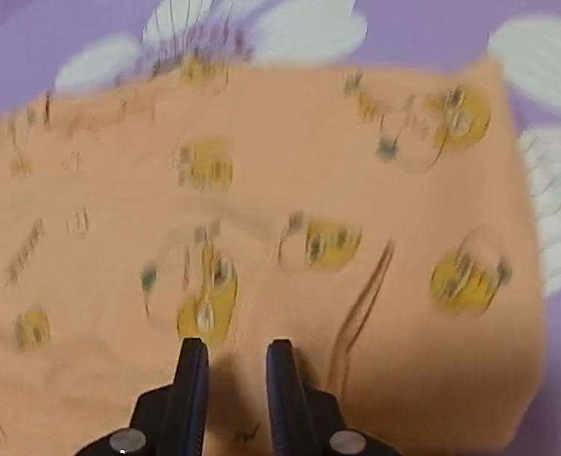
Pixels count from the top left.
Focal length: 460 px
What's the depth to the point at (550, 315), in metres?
Around 0.131 m.
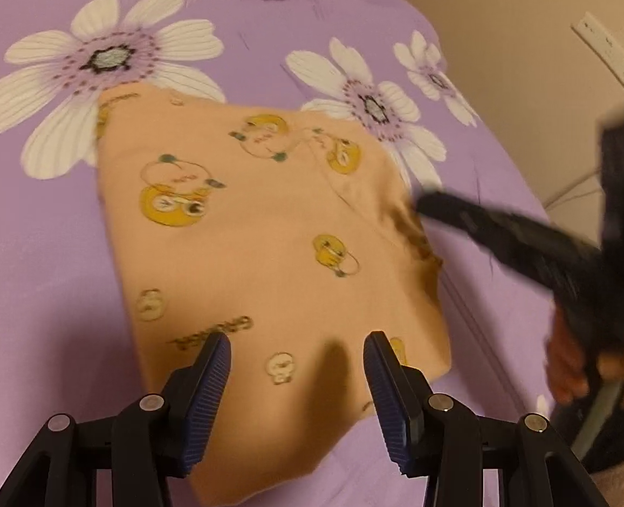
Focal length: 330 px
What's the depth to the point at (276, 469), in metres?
Around 0.117 m.
